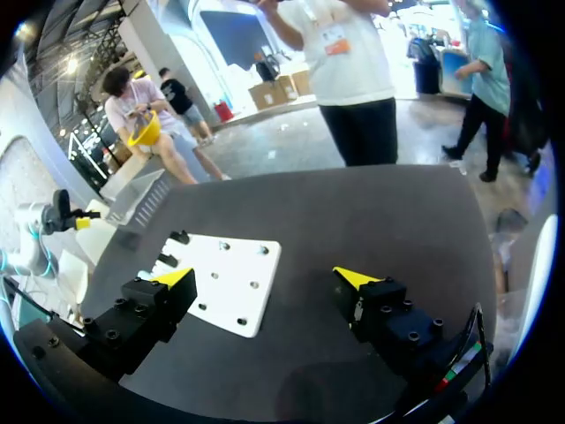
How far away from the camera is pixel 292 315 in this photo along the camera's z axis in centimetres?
22.1

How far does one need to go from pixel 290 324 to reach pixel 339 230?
15.9 centimetres

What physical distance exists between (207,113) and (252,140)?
1417 mm

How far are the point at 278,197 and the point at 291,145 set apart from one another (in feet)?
5.45

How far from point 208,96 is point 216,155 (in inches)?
55.15

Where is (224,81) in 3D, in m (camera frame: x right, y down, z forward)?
(-0.899, -2.390, 2.931)

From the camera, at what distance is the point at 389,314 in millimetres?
62

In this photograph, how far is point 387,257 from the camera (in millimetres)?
218

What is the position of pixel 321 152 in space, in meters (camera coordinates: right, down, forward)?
(0.467, -0.502, 1.651)

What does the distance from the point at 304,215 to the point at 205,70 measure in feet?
11.95

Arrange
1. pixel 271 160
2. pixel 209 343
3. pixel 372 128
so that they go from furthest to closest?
pixel 271 160 > pixel 372 128 > pixel 209 343

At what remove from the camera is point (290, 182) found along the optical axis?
40.2cm

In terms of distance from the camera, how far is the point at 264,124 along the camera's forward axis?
2578mm

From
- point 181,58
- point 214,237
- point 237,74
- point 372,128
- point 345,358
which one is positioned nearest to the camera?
point 345,358

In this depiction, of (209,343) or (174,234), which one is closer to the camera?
(209,343)

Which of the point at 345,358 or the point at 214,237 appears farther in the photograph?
the point at 214,237

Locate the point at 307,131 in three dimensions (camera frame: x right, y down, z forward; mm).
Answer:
(415, -865, 2010)

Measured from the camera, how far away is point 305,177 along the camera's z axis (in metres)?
0.39

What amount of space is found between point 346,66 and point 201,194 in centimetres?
54.1

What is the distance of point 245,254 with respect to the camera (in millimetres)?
309

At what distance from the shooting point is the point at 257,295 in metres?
0.25

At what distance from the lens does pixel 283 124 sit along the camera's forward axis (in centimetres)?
234.0

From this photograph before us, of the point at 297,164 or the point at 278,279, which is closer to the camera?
the point at 278,279
